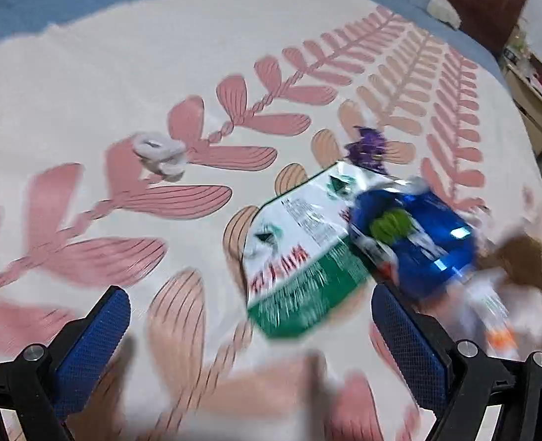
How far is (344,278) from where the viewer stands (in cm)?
19.7

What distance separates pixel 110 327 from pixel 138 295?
60 millimetres

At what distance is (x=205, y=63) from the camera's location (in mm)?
311

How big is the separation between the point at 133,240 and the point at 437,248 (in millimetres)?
194

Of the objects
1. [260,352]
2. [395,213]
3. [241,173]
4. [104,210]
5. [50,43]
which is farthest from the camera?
[50,43]

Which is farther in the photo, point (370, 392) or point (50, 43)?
point (50, 43)

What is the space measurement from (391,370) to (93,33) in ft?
1.572

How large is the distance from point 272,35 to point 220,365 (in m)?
0.441

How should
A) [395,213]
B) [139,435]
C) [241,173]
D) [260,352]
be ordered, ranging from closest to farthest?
[139,435] → [260,352] → [395,213] → [241,173]

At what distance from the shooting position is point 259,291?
0.176 meters

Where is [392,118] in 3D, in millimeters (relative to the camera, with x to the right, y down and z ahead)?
(158, -128, 356)

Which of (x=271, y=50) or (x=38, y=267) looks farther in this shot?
(x=271, y=50)

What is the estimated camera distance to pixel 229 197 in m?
0.215

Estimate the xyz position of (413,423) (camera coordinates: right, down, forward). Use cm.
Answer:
(8.4, 11.7, 13.4)

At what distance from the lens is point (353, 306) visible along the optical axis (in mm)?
185

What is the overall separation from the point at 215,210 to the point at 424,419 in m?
0.192

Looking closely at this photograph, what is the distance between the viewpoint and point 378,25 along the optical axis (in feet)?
2.033

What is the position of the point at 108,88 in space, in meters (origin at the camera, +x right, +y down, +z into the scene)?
(-0.156, -0.128, 0.246)

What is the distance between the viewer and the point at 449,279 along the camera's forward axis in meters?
0.167

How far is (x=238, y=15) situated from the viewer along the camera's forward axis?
422 millimetres

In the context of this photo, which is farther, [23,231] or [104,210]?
[104,210]

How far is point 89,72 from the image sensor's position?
0.251m

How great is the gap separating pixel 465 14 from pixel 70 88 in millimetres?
1828
